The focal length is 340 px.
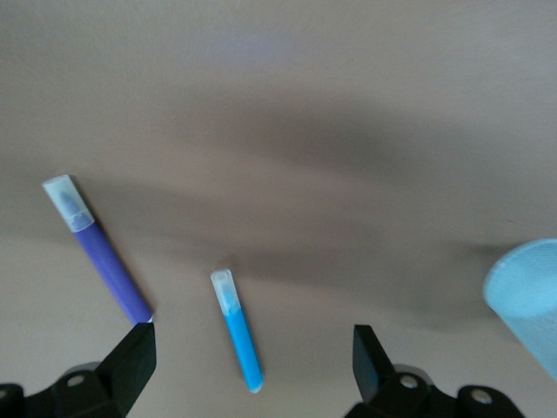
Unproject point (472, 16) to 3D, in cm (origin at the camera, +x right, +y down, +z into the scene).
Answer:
(10.8, -10.9, 18.8)

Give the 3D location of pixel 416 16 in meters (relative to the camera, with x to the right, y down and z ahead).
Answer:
(0.076, -0.108, 0.186)

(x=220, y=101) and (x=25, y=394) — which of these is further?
(x=25, y=394)

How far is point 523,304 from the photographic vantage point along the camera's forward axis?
285 millimetres

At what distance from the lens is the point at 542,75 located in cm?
20.4

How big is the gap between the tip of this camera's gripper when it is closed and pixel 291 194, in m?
0.099

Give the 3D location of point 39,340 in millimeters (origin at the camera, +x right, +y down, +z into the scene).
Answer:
(-200, 108, 277)

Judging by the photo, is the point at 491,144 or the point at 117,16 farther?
the point at 491,144

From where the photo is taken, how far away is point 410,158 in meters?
0.224

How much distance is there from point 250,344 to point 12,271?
18.8cm

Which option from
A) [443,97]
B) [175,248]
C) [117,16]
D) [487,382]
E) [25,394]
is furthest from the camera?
[487,382]

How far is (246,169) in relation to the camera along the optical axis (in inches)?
8.68

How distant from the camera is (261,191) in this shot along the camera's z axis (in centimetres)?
22.8

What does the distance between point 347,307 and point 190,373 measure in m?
0.156

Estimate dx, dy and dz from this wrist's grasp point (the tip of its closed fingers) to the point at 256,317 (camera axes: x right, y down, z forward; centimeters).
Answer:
(-0.9, 2.9, 11.6)

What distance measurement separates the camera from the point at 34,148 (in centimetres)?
20.6

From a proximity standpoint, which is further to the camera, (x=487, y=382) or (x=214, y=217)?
(x=487, y=382)

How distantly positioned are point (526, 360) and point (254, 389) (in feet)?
0.869

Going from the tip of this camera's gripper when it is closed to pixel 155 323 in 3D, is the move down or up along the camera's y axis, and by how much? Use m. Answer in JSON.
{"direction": "down", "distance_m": 0.033}

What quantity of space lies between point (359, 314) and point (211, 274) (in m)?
0.128

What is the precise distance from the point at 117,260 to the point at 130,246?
0.014 m

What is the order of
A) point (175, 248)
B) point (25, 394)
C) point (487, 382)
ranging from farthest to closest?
point (487, 382), point (25, 394), point (175, 248)

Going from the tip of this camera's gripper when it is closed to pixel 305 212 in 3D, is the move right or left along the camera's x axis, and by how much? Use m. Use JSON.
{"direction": "right", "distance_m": 0.029}

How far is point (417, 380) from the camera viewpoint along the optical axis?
103mm

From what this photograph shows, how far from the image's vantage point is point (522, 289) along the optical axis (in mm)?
277

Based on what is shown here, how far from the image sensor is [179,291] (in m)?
0.263

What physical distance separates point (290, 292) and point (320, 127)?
5.19 inches
